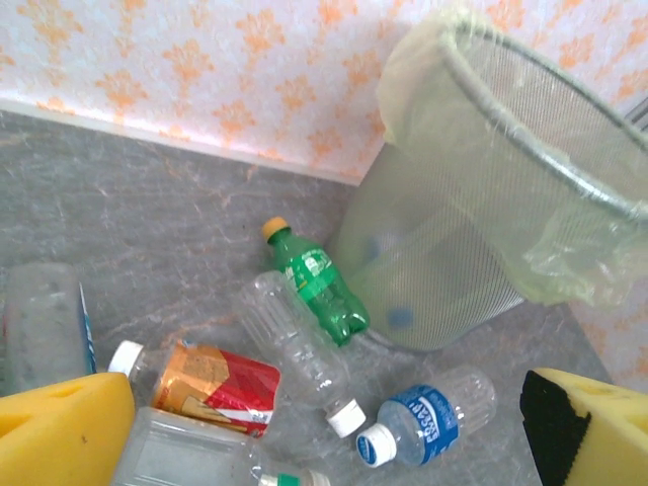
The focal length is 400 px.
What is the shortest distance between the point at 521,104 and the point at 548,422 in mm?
469

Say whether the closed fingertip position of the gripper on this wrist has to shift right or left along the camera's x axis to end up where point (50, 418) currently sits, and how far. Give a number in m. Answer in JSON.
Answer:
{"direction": "left", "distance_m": 0.049}

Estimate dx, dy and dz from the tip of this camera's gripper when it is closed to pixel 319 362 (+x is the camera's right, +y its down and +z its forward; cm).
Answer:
(-0.1, 7.1, 26.1)

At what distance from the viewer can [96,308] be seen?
14.13 inches

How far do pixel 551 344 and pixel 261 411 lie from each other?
1.625 ft

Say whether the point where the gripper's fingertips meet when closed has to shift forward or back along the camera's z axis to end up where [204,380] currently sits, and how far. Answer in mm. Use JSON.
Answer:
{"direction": "forward", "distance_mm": 209}

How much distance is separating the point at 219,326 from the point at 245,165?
25.4 centimetres

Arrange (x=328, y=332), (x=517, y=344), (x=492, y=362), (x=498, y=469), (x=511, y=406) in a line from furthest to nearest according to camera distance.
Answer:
(x=517, y=344) → (x=492, y=362) → (x=511, y=406) → (x=498, y=469) → (x=328, y=332)

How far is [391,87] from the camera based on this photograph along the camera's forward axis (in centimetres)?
35.3

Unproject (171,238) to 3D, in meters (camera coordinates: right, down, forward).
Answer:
(-0.162, -0.006, 0.437)

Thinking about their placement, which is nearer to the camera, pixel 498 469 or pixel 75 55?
pixel 498 469

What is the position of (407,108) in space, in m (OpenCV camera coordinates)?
(0.074, -0.114, 0.334)

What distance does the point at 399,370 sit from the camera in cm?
45.6

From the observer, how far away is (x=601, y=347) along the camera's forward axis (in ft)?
2.253

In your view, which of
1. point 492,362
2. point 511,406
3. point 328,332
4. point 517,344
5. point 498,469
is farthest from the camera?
point 517,344

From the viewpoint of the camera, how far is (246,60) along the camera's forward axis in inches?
19.57

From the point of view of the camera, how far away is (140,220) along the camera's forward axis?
435mm

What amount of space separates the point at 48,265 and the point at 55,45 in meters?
0.291

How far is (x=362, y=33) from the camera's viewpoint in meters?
0.496

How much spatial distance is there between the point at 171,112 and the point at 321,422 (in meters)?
0.430

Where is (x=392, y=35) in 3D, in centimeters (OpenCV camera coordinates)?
(9.3, -26.5, 50.4)

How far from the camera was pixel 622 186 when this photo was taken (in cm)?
39.8

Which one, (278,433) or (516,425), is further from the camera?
(516,425)

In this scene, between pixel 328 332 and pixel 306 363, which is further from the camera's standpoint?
pixel 328 332

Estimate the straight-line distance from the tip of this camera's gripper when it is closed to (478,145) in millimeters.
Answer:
238

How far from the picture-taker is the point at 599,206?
10.14 inches

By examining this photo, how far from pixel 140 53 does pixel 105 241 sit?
0.233m
